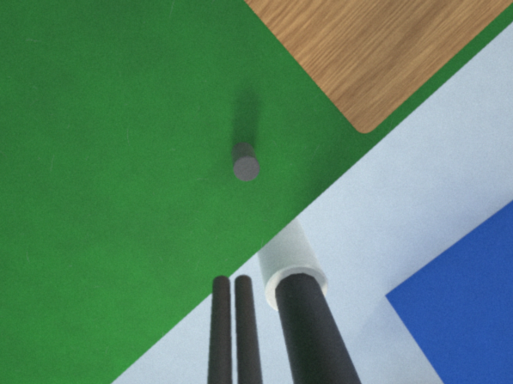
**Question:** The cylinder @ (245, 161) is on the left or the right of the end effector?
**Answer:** Pretty sure it's right.

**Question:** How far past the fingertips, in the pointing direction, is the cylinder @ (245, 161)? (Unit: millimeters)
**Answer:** Looks like 238 millimeters.

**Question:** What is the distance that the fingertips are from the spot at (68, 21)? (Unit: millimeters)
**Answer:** Looks like 335 millimeters.

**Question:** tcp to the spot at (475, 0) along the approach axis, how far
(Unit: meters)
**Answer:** 0.299 meters.

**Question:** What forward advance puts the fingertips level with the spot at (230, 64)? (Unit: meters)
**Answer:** 0.292 meters ahead.

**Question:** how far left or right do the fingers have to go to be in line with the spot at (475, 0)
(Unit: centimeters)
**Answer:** Approximately 25.4 centimeters to the right.

